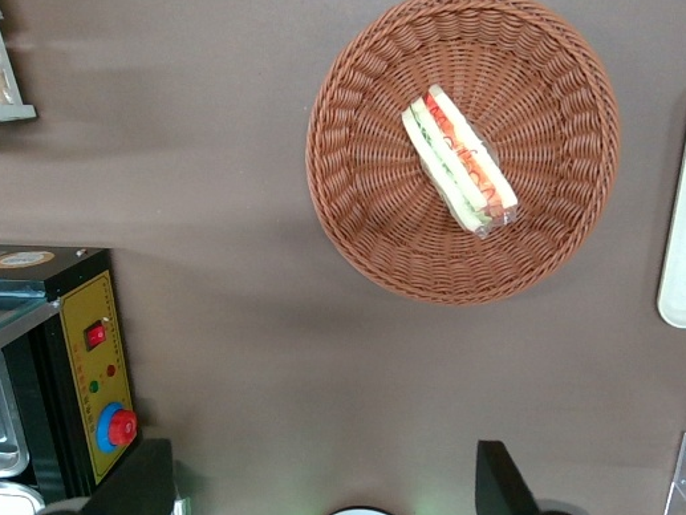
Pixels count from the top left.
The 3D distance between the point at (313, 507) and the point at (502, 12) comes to 25.3in.
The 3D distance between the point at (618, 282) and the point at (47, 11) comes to 26.3in.
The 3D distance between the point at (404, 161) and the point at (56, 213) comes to 16.1in.
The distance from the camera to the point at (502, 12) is 17.7in.
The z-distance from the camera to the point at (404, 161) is 21.0in.
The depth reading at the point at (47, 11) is 21.6in.
